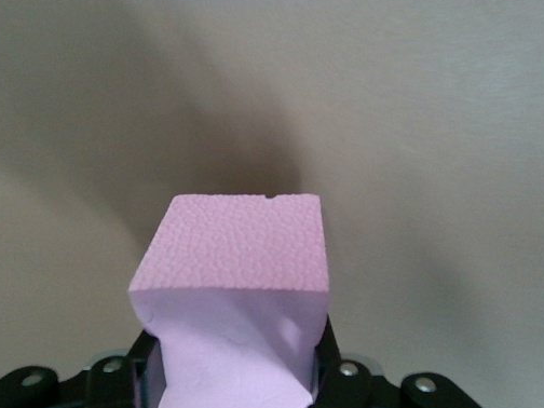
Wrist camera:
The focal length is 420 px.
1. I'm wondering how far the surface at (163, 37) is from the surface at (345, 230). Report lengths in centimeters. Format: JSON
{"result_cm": 11.5}
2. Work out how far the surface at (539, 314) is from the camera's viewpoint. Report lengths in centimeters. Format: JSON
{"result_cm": 20.5}
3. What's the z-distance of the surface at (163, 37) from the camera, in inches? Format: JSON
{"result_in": 6.5}
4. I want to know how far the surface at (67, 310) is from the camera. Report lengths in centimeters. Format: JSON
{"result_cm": 23.5}
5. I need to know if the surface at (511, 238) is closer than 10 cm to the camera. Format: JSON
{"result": false}
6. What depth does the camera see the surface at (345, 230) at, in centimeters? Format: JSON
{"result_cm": 19.5}
